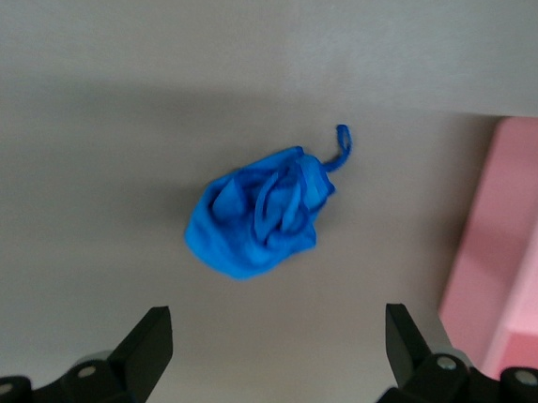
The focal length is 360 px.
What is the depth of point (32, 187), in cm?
32.1
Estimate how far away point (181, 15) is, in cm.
28.6
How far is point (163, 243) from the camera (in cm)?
34.0
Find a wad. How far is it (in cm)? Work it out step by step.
Position in the image: (258, 216)
Edges: (191, 250), (331, 181)
Apparent span = sqrt((331 - 191)^2 + (250 - 181)^2) = 156 px
Actual span ≈ 13.1 cm
Depth = focal length * actual span / apparent span = 360 * 13.1 / 156 = 30.2 cm
